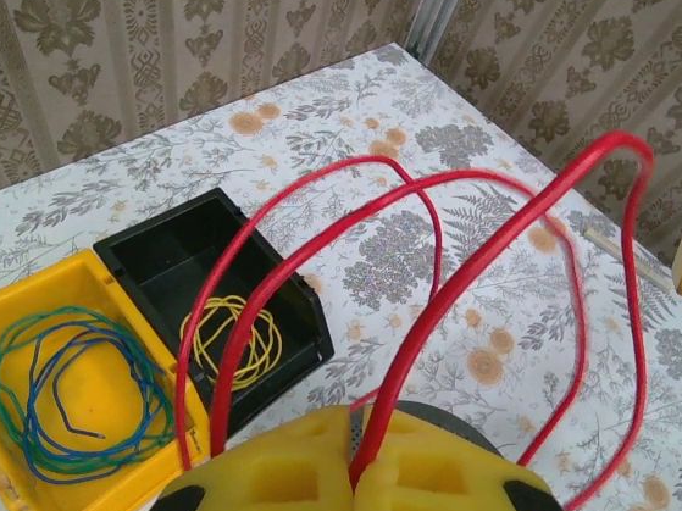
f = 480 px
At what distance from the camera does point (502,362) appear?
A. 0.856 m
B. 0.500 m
B.
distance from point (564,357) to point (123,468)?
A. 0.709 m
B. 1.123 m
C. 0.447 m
C.
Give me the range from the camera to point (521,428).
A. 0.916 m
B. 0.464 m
B.
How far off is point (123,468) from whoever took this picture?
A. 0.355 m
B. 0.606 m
A.
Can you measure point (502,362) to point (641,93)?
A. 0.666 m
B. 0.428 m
B.
